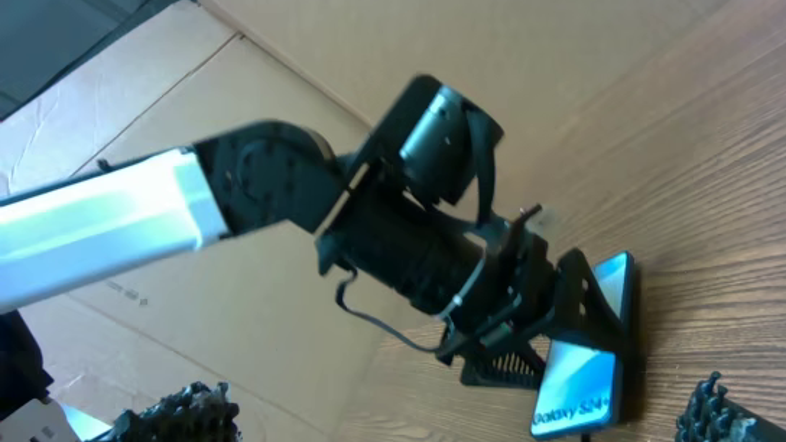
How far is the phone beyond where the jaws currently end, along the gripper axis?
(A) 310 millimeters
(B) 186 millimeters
(B) 186 millimeters
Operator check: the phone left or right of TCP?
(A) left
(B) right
(B) right
